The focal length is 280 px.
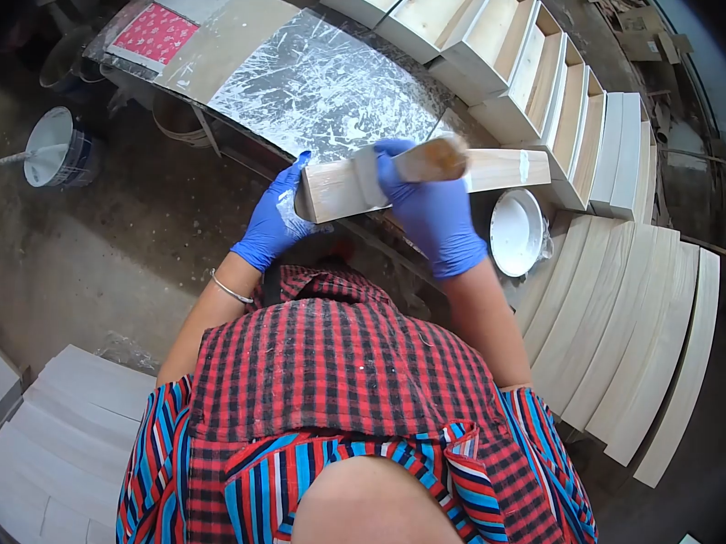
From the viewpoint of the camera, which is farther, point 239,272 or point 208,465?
point 239,272

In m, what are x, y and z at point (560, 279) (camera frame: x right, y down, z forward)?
(0.572, 0.011, 0.671)

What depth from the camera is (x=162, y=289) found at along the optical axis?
3.269ft

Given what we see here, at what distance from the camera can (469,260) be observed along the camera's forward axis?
0.25m

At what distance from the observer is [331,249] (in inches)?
44.92

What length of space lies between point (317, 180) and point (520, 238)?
1.944 ft

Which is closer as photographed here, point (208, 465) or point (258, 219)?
point (208, 465)

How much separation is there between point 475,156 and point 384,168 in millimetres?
288

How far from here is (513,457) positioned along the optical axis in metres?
0.14

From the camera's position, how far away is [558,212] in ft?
2.62

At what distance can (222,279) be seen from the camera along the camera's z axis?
0.32 metres

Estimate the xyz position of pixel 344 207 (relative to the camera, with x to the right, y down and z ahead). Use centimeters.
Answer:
(-2.4, -8.4, 36.2)

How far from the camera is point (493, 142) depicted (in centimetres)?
64.7

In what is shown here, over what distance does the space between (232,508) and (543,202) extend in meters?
1.04

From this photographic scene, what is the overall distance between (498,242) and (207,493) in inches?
29.37

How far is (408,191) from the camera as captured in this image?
23.0 centimetres

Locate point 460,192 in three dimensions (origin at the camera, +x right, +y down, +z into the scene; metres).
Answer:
(0.093, -0.076, 0.251)

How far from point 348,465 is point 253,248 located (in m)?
0.28

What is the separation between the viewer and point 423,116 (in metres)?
0.55

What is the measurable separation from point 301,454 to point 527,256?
0.76 m
